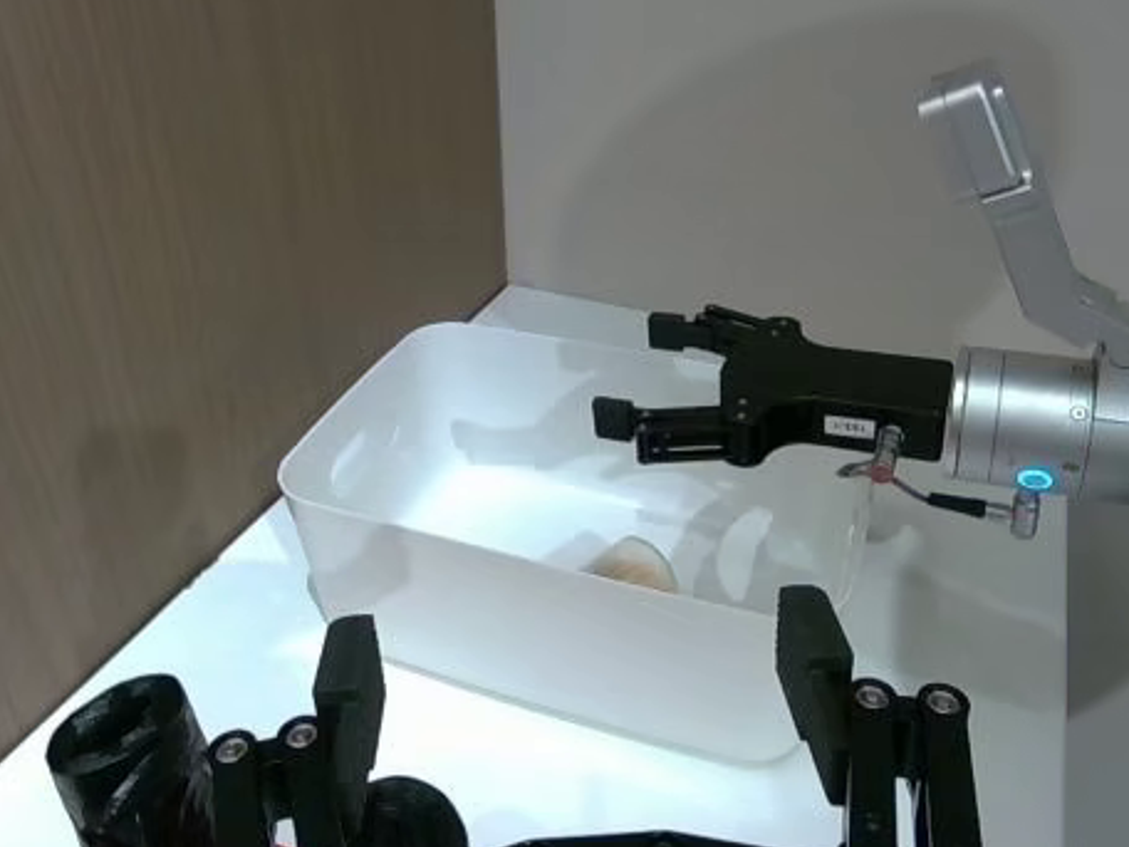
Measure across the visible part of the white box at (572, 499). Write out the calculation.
Actual span: about 21.8 cm
Edges: (516, 699), (615, 351)
Span in the image = sqrt((615 - 516)^2 + (699 - 351)^2) = 362 px
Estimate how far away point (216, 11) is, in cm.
54.7
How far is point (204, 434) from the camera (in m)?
0.607
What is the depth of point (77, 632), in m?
0.543
